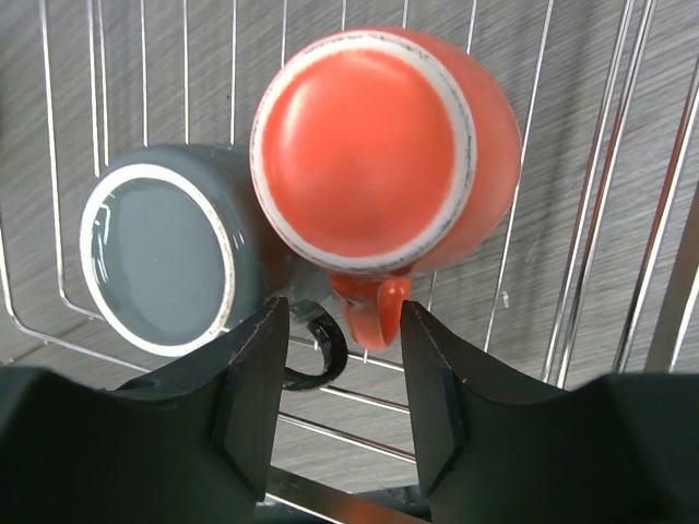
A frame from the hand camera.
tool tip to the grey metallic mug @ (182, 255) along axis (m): 0.015
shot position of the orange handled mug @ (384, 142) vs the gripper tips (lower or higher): higher
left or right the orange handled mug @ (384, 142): right
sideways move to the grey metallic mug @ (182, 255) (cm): 5.6 left
